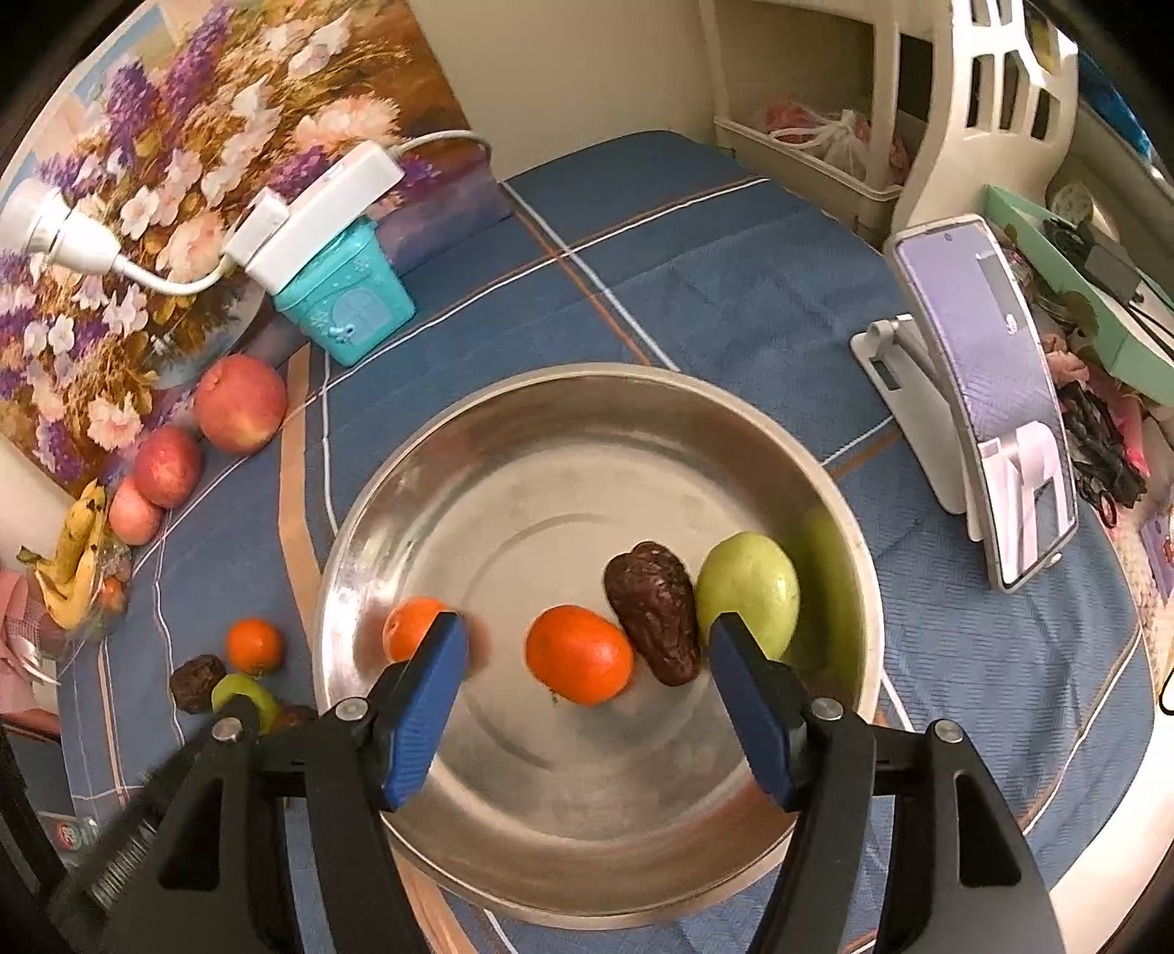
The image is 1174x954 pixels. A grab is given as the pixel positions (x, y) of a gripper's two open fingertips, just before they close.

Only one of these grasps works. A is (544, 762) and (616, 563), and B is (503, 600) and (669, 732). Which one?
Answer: B

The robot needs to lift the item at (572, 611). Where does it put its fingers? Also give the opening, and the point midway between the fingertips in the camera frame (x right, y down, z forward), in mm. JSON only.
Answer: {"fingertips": [[539, 588], [641, 727]], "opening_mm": 70, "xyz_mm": [1, 59, 168]}

